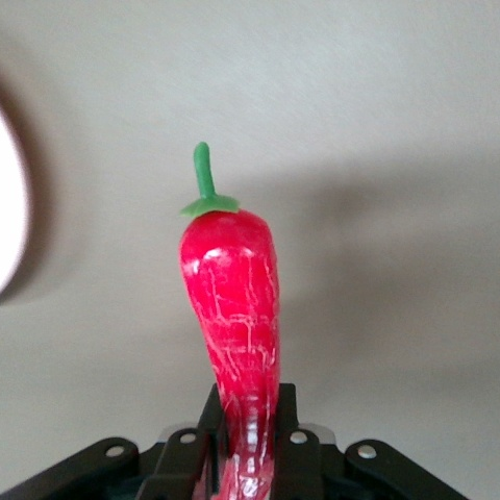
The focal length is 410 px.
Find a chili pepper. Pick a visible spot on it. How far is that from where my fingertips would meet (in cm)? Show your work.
Where the fingertips would meet: pixel (252, 407), depth ~ 16.4 cm
Chili pepper: pixel (227, 250), depth ~ 11.0 cm
Forward = object depth - fingertip depth = 11.0 - 16.4 = -5.4 cm
Right of the fingertips ~ -0.3 cm
Down from the fingertips ~ -6.3 cm
Distance = sqrt(forward**2 + right**2 + down**2) = sqrt((-5.4)**2 + (-0.3)**2 + (-6.3)**2) = 8.3 cm
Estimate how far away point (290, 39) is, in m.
0.226
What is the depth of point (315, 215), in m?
0.253
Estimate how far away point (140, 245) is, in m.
0.270
